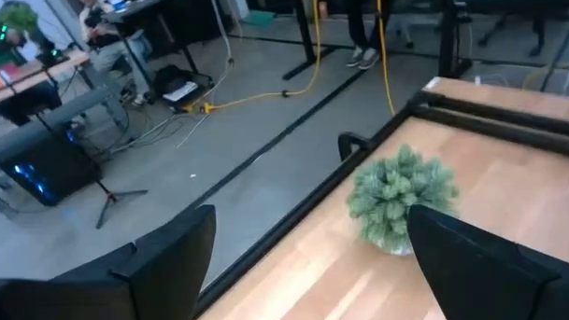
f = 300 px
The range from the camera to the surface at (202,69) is 4.153 meters.
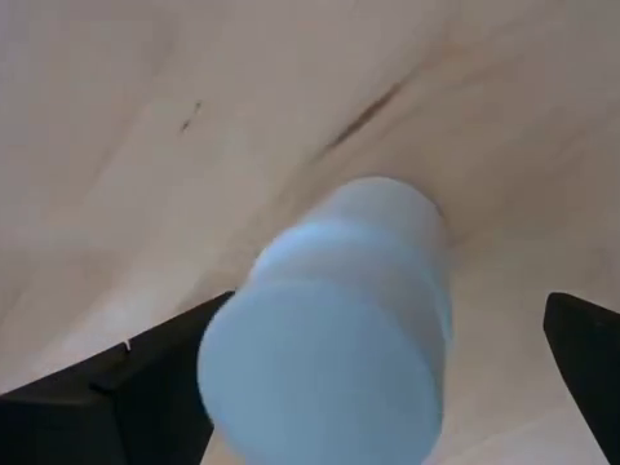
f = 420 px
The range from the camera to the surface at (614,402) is 0.075 meters.
